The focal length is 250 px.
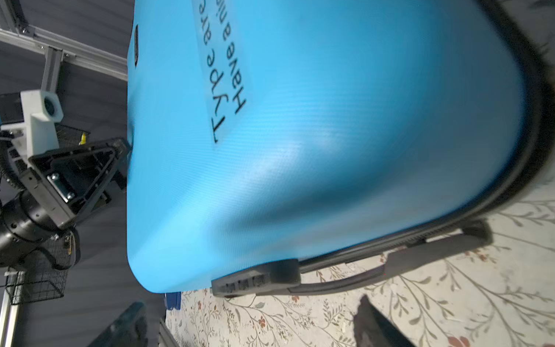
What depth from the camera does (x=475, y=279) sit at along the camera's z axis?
0.656 feet

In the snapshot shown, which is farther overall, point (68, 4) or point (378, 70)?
point (68, 4)

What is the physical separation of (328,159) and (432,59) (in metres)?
0.03

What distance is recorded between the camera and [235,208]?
10.1 centimetres

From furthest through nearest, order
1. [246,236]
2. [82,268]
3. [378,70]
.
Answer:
[82,268] → [246,236] → [378,70]

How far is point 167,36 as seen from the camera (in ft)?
0.54

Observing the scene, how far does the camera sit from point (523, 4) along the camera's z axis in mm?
200

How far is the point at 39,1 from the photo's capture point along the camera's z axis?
0.51 metres

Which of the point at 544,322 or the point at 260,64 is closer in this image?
the point at 260,64

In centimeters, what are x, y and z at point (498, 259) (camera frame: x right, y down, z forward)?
(15.5, 5.8, 19.2)

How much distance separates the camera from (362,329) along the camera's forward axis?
9.4 centimetres

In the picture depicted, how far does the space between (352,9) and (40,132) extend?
1.097 ft

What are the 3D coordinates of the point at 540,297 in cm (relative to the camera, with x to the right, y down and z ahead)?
(16.6, 7.4, 17.5)

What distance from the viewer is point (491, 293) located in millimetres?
192

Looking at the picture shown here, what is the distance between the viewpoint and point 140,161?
0.20 metres

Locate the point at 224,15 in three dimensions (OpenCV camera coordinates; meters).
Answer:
(-0.022, -0.061, 0.100)

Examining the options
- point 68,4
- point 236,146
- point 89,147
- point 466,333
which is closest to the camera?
point 236,146

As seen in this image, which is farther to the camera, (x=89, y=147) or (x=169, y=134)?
(x=89, y=147)

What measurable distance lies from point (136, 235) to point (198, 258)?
0.09 metres

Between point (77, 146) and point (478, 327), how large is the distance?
36.4 cm

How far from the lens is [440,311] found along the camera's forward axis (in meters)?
0.21

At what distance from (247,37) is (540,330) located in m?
0.24
